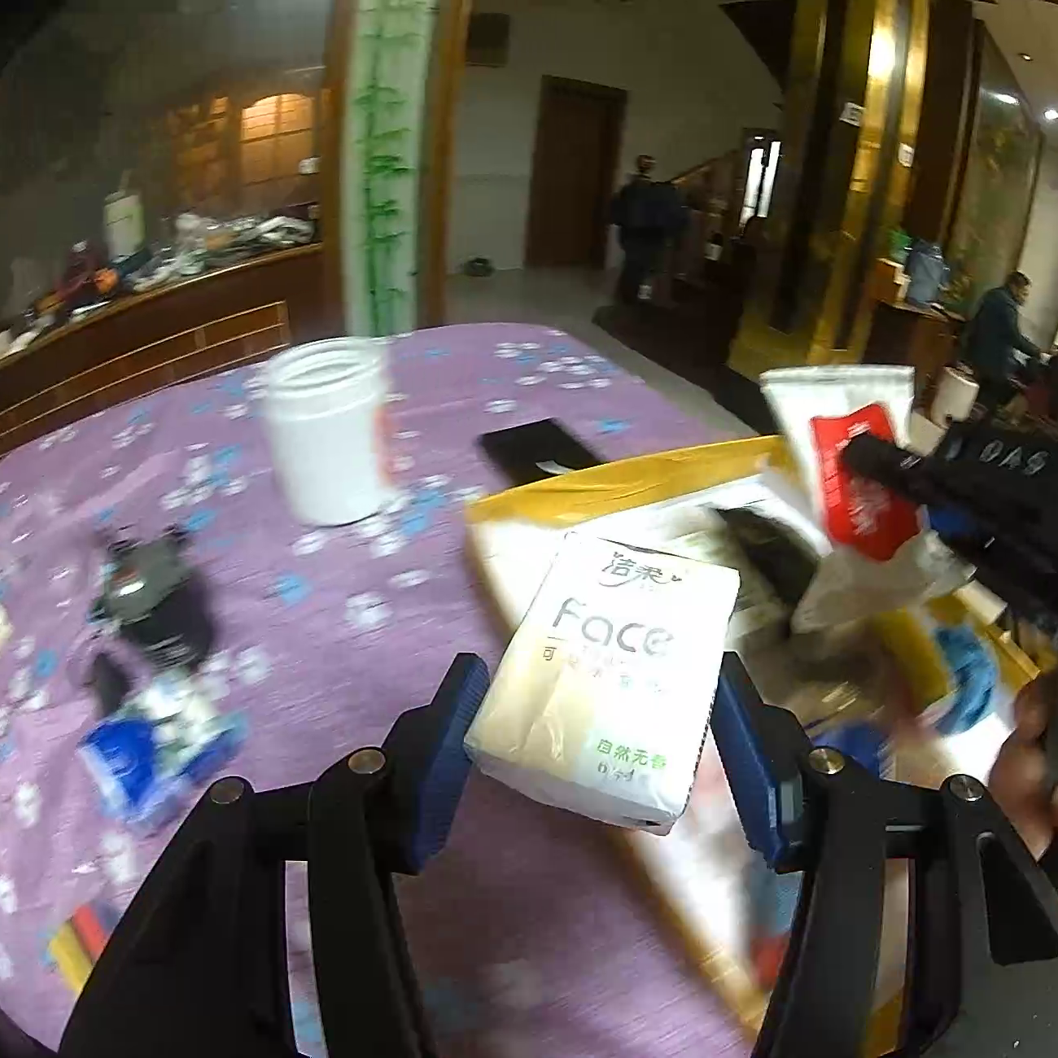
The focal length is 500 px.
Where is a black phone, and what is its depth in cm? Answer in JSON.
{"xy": [540, 449], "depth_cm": 39.2}
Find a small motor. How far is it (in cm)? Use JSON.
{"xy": [165, 604], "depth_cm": 17.9}
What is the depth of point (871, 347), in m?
2.175
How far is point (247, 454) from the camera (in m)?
0.358
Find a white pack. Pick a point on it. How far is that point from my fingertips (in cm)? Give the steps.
Where the fingertips would meet: pixel (593, 664), depth ≈ 13.1 cm
White pack: pixel (595, 714), depth ≈ 9.6 cm
Forward = object depth - fingertip depth = 9.6 - 13.1 = -3.5 cm
Right of the fingertips ≈ 0.0 cm
Down from the fingertips ≈ 0.1 cm
Total distance = √(forward² + right² + down²) = √((-3.5)² + 0.0² + 0.1²) = 3.5 cm
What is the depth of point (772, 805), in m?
0.068
